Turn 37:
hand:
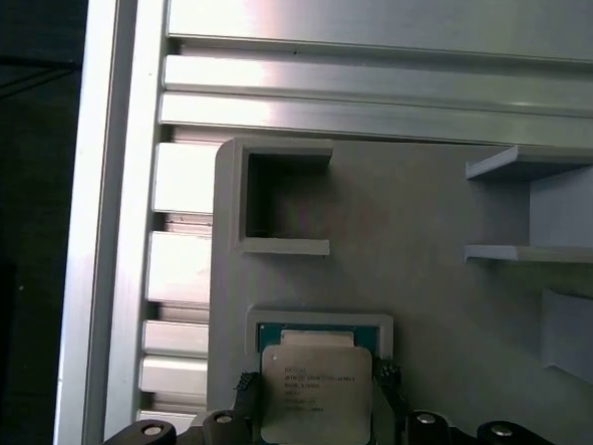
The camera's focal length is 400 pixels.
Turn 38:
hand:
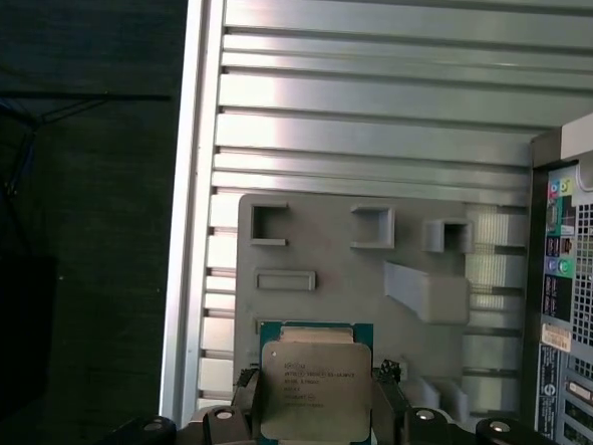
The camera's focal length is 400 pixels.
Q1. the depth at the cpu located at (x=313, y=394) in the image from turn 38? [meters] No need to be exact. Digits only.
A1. 0.15

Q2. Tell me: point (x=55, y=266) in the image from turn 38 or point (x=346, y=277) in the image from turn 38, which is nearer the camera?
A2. point (x=346, y=277) in the image from turn 38

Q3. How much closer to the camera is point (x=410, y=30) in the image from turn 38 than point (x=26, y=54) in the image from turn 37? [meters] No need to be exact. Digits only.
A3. 0.65

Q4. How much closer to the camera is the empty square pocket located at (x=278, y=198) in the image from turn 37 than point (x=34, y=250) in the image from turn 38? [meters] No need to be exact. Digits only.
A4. 1.05

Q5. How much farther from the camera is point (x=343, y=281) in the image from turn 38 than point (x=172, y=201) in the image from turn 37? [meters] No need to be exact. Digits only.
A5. 0.20

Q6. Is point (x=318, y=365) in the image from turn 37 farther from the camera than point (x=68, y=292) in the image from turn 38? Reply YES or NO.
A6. NO

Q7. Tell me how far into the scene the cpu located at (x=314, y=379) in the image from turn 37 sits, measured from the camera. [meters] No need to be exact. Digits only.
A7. 0.15

